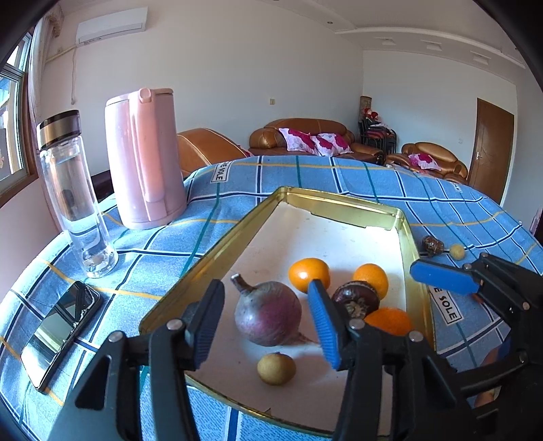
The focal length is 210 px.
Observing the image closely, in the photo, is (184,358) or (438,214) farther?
(438,214)

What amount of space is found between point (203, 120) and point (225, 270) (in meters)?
2.43

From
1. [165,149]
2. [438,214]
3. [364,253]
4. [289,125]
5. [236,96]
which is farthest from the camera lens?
[289,125]

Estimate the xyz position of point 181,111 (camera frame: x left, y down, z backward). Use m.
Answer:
(0.941, -1.350, -1.910)

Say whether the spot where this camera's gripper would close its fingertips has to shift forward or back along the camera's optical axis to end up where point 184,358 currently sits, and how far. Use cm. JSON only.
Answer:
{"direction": "back", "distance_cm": 6.9}

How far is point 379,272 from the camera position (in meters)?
0.17

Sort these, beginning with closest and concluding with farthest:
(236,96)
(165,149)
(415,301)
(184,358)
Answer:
(184,358) → (415,301) → (165,149) → (236,96)

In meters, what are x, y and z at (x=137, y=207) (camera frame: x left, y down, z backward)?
(0.207, -0.040, -0.288)

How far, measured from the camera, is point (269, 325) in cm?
12.4

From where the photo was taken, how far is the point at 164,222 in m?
0.32

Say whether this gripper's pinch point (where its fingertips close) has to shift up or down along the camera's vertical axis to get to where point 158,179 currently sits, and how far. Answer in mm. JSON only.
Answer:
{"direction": "up", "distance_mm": 104}

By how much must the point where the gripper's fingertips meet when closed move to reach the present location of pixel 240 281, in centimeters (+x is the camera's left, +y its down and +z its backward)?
(1.7, -0.1, -1.1)

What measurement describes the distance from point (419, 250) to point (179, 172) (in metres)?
0.42

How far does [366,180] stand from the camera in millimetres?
383

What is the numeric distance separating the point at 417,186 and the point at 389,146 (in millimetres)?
3797

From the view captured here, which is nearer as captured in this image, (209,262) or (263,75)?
(209,262)

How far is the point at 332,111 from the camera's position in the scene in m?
3.15

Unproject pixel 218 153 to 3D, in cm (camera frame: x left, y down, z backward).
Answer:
(27.8, -46.4, -115.0)

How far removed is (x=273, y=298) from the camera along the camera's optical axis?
0.14 metres

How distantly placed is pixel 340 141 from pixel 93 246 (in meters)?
3.16

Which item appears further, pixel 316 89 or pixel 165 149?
pixel 316 89

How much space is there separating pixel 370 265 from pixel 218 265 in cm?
14.7

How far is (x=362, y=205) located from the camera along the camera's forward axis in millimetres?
280

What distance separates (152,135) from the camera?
208 millimetres

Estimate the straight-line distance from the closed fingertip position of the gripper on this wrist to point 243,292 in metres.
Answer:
0.02

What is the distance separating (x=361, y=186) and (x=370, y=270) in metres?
0.26

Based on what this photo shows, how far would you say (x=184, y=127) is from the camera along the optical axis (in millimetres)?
2026
